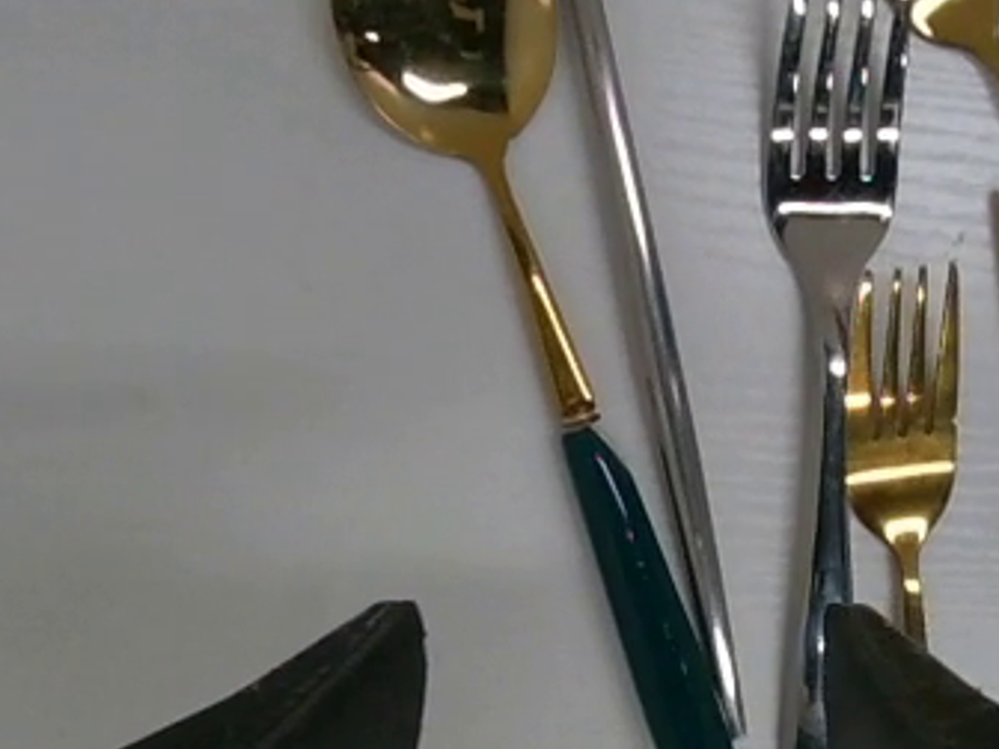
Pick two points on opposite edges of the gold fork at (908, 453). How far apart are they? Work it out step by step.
Real size ≈ 2.2 cm
Edge pixels: (850, 452), (957, 455)
Size in pixels = √((957 − 850)² + (455 − 452)²) = 107 px
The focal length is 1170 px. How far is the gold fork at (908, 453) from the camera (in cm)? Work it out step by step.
Depth = focal length × real size ÷ size in pixels = 1170 × 2.2 ÷ 107 = 24.1 cm
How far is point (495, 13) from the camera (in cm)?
20.0
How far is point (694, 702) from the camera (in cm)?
23.8
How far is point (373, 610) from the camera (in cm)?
14.2
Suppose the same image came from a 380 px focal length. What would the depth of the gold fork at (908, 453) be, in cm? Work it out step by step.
Depth = focal length × real size ÷ size in pixels = 380 × 2.2 ÷ 107 = 7.8 cm
